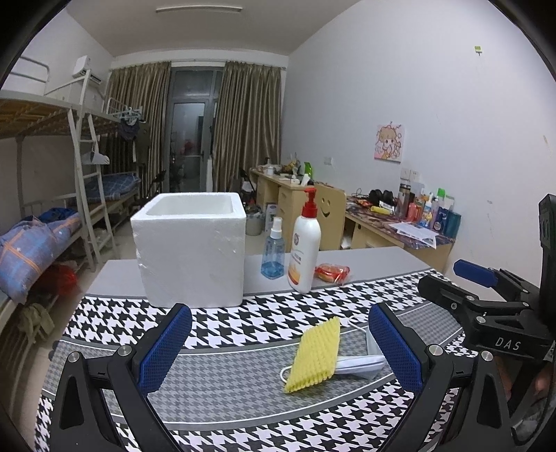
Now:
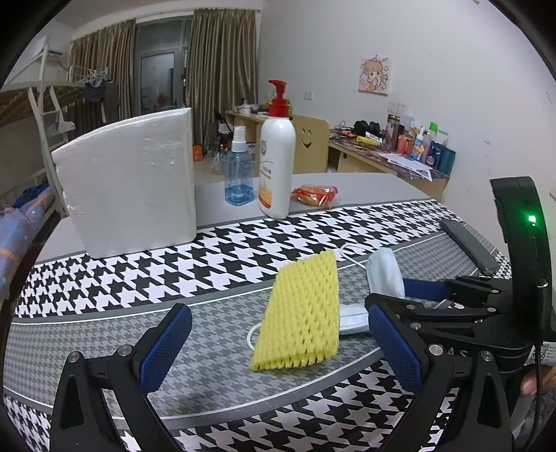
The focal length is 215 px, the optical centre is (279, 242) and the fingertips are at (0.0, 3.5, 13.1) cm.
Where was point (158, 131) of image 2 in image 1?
[227, 228]
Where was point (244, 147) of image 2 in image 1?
[279, 234]
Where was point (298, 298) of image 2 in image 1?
[314, 348]
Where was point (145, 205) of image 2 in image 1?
[209, 276]
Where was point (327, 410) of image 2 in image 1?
[332, 420]
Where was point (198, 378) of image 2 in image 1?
[249, 397]
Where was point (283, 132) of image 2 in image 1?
[312, 231]
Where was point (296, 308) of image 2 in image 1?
[316, 356]
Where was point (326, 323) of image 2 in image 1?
[331, 361]
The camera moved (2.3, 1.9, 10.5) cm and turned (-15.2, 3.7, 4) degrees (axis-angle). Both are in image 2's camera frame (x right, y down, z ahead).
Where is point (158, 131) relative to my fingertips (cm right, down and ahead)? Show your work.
Match in image 1: (227, 228)
Lens distortion: too large to triangulate
Estimated depth ~ 16.3 cm
Right of the camera ~ -11.7 cm
Down from the camera ~ -10.7 cm
From the fingertips = (right, down, depth) - fingertips = (-11.7, -10.7, 16.3) - (0.0, 3.5, 13.1) = (-11.7, -14.2, 3.2) cm
Between the fingers? no
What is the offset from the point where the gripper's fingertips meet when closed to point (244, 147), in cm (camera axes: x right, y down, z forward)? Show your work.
Match in image 1: (279, 234)
Lens distortion: too large to triangulate
Estimated depth ~ 29.9 cm
Right of the camera ~ -5.4 cm
Down from the camera ~ -14.3 cm
From the fingertips = (right, down, depth) - fingertips = (-5.4, -14.3, 29.9) - (0.0, 3.5, 13.1) = (-5.4, -17.8, 16.8) cm
Between the fingers? no
